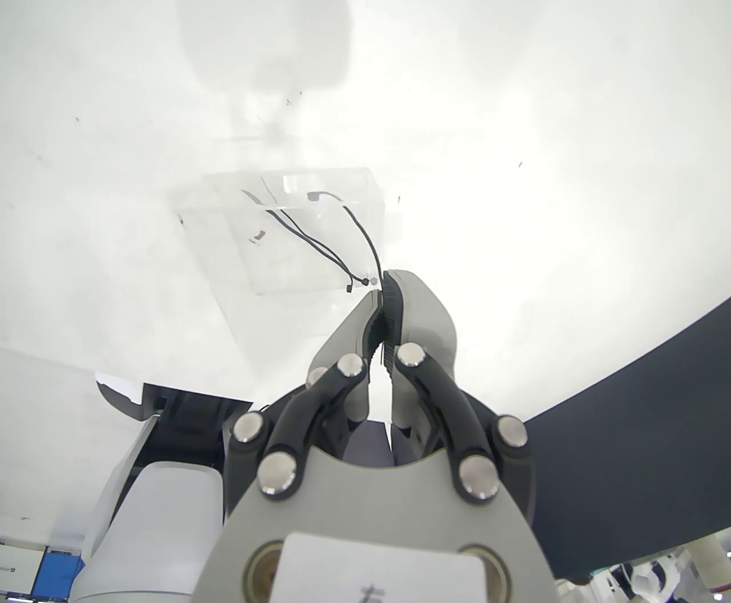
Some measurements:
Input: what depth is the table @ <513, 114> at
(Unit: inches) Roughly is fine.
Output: I'd estimate 5 in.
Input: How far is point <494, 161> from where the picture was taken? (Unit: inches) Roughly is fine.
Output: Roughly 6 in from the viewpoint.
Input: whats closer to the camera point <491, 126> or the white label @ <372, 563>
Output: Pretty sure it's the white label @ <372, 563>.
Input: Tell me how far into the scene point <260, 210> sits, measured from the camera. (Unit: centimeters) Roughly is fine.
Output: Approximately 15 cm.
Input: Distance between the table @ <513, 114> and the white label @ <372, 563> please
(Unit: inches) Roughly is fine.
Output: They're about 7 in apart.
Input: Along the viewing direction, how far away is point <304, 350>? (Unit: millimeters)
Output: It's 239 mm away.
